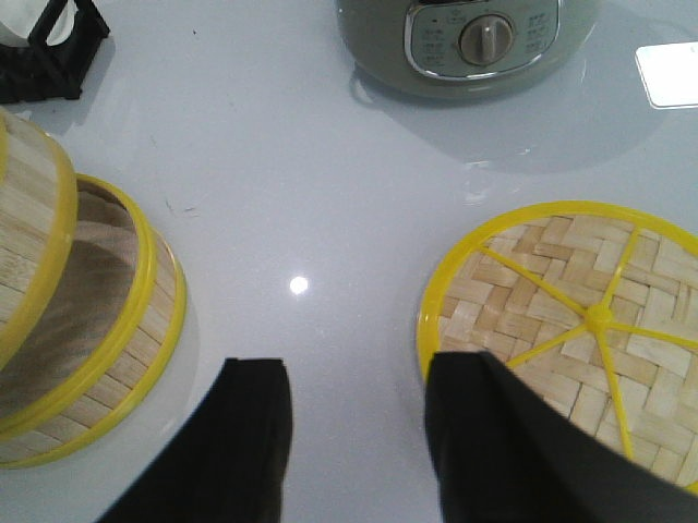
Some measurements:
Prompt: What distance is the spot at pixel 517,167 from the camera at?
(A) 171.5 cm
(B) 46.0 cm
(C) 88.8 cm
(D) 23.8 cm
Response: B

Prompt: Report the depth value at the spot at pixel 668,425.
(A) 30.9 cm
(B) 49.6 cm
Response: A

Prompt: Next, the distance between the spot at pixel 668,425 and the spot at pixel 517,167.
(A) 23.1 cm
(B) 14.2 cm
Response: A

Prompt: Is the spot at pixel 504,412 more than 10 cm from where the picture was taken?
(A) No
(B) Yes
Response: A

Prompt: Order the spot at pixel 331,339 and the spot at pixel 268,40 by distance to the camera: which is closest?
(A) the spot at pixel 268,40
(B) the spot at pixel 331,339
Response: B

